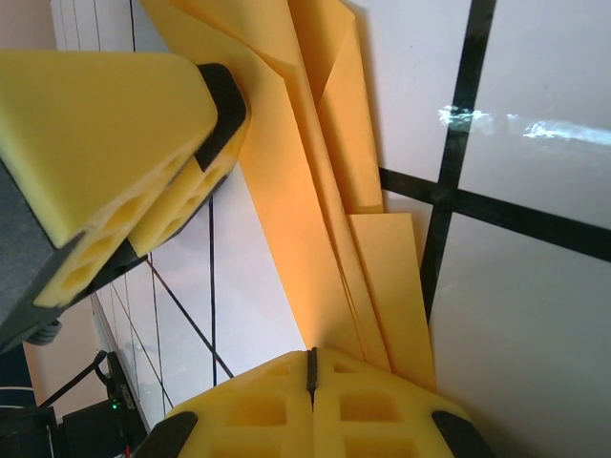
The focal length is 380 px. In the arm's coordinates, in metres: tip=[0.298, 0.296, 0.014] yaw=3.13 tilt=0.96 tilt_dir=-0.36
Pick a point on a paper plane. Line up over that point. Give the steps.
Paper plane: at (296, 191)
Spot straight below the gripper: (335, 362)
Gap right in the image ≈ -0.003 m
Gap up in the image ≈ 0.044 m
Image right, in the arm's axes = (cos(yaw), sin(yaw)) = (cos(3.13), sin(3.13)) = (-1.000, 0.012)
Image up, in the arm's axes = (-sin(yaw), cos(yaw)) = (-0.012, -1.000)
Move = gap right * image right + gap up * image up = -0.003 * (-1.000, 0.012) + 0.044 * (-0.012, -1.000) = (0.002, -0.044) m
Goal = tip + move = (0.298, 0.296) + (0.002, -0.044) = (0.300, 0.252) m
Length of the move = sqrt(0.002^2 + (-0.044)^2) = 0.044 m
Lined up to begin with (within 0.02 m)? 0.044 >= 0.02, so no
